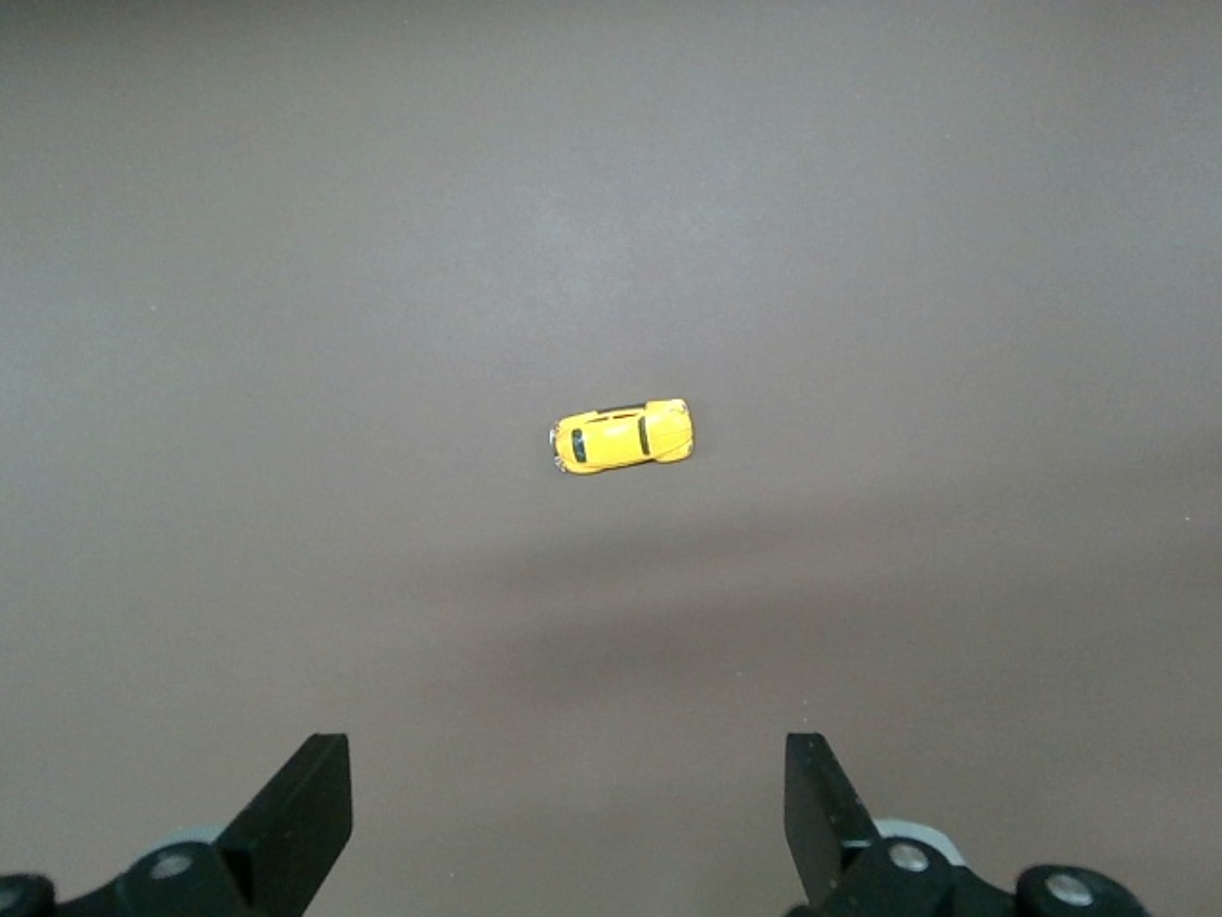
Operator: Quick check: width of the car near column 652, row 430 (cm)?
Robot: 4.4
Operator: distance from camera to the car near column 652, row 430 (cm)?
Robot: 56.3
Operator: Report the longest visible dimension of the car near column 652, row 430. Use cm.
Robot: 10.9
